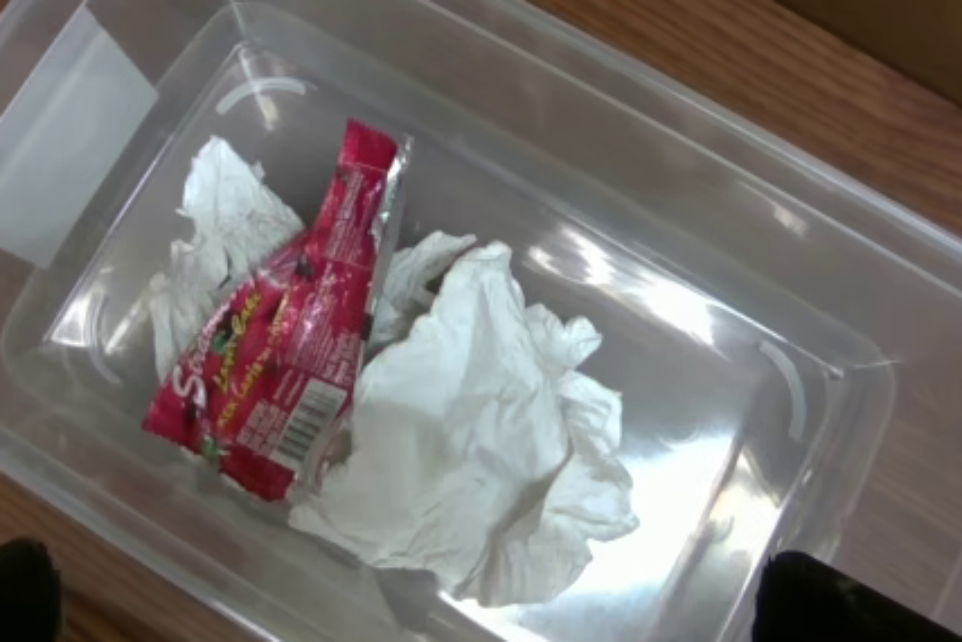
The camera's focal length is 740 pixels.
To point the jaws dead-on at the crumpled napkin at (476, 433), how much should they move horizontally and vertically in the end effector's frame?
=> 0.025 m right and 0.081 m down
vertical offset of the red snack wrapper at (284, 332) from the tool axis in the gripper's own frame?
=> 0.049 m down
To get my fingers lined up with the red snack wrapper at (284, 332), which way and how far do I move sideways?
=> 0.045 m left
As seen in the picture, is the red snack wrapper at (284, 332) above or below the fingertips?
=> above
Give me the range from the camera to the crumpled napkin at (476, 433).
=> about 0.265 m
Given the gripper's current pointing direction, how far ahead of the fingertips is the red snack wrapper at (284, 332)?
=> about 0.167 m
